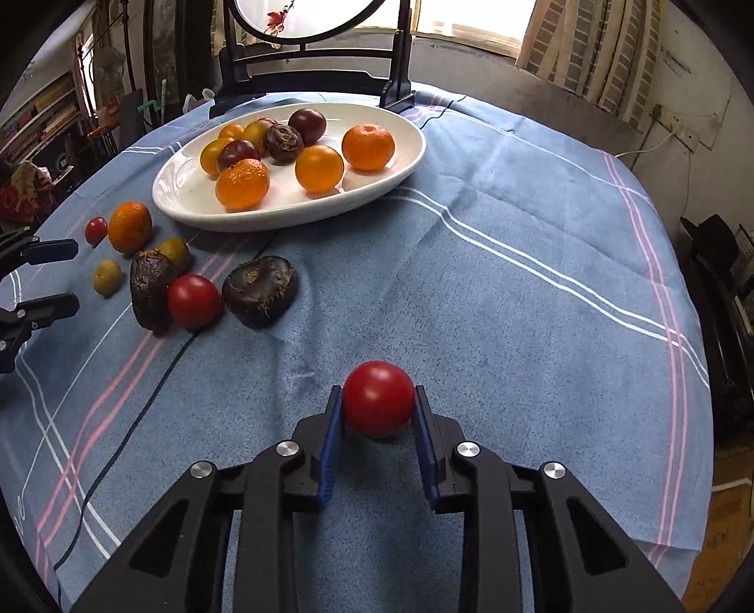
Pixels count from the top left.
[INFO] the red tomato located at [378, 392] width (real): 1.1 inches
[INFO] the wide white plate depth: 8.1 inches
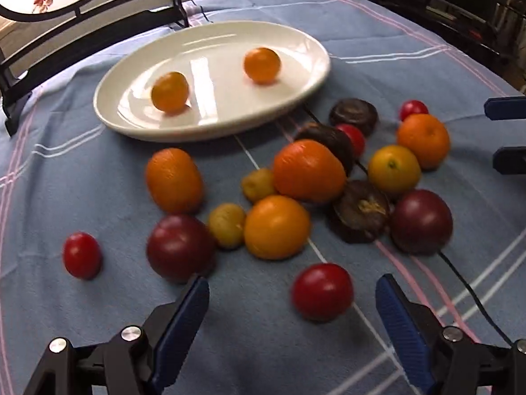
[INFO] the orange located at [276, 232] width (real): 1.4 inches
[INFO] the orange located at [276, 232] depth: 5.8 inches
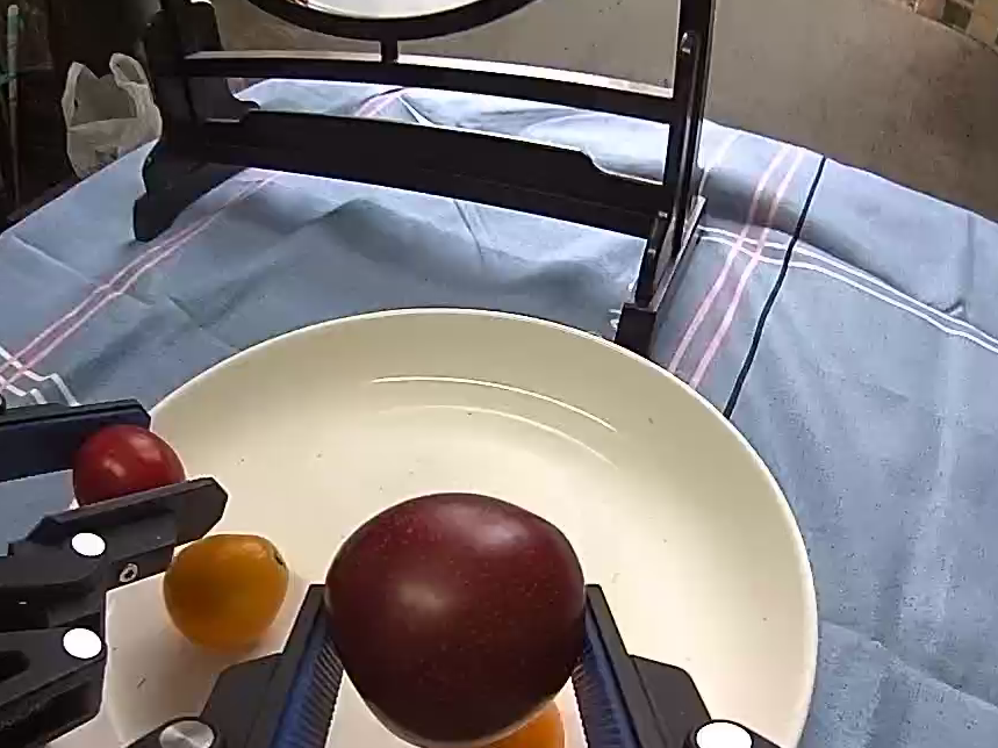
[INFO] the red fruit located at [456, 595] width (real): 1.5 inches
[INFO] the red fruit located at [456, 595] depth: 3.8 inches
